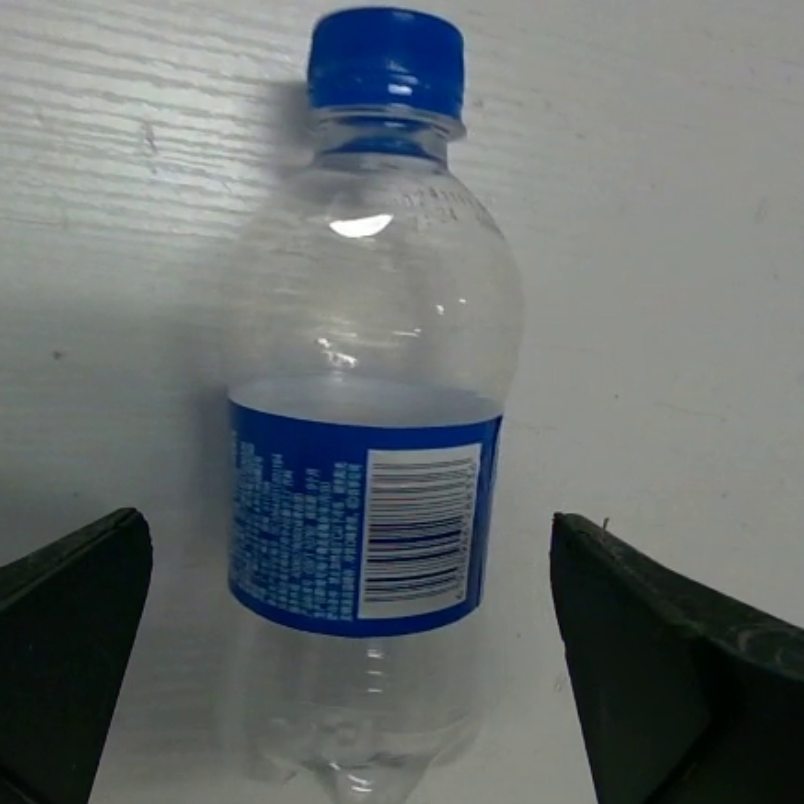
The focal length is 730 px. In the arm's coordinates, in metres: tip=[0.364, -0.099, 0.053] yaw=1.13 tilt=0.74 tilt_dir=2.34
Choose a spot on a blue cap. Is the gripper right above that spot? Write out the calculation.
Blue cap: pixel (376, 54)
Where the gripper would land: (346, 529)
Offset right in the picture: about 0.005 m
Offset up in the picture: about 0.088 m
Picture right, in the arm's axes = (cos(yaw), sin(yaw)) = (cos(1.13), sin(1.13)) = (0.427, 0.904)
Picture up, in the arm's axes = (-sin(yaw), cos(yaw)) = (-0.904, 0.427)
Move = offset right * picture right + offset up * picture up = 0.005 * (0.427, 0.904) + 0.088 * (-0.904, 0.427) = (-0.077, 0.042) m
Goal = tip + move = (0.364, -0.099) + (-0.077, 0.042) = (0.287, -0.057) m
Distance to move = sqrt((-0.077)^2 + 0.042^2) = 0.088 m
Lined up (within 0.02 m)? 0.088 >= 0.02, so no
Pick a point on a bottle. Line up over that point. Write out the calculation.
Bottle: pixel (376, 286)
Where the gripper would land: (346, 529)
Offset right in the picture: about 0.012 m
Offset up in the picture: about 0.049 m
Picture right, in the arm's axes = (cos(yaw), sin(yaw)) = (cos(1.13), sin(1.13)) = (0.427, 0.904)
Picture up, in the arm's axes = (-sin(yaw), cos(yaw)) = (-0.904, 0.427)
Move = offset right * picture right + offset up * picture up = 0.012 * (0.427, 0.904) + 0.049 * (-0.904, 0.427) = (-0.039, 0.032) m
Goal = tip + move = (0.364, -0.099) + (-0.039, 0.032) = (0.325, -0.067) m
Distance to move = sqrt((-0.039)^2 + 0.032^2) = 0.050 m
Lined up before moving (within 0.02 m)? 0.050 >= 0.02, so no
